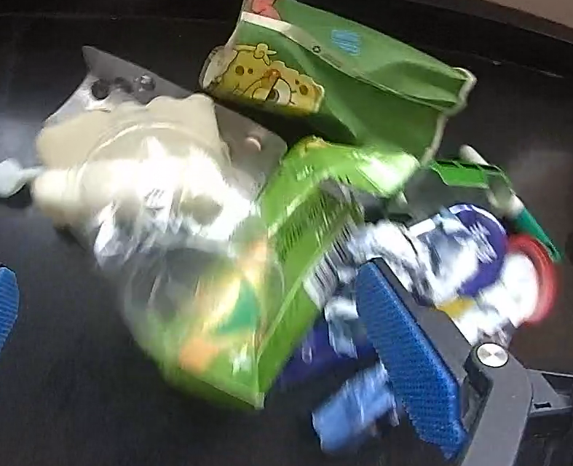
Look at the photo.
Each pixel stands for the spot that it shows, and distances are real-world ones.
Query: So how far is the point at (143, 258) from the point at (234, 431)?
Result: My estimate is 3.6 inches.
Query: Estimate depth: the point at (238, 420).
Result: Its depth is about 7.5 inches.
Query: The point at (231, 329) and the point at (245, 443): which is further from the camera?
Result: I'd go with the point at (245, 443).
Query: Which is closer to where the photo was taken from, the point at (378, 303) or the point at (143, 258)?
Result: Looks like the point at (378, 303).
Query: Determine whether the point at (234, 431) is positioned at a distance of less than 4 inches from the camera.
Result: No.
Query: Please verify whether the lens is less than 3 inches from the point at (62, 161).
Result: No.
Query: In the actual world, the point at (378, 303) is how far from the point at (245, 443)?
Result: Just about 4.6 inches.
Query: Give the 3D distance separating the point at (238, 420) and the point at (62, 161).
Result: Estimated: 5.4 inches.
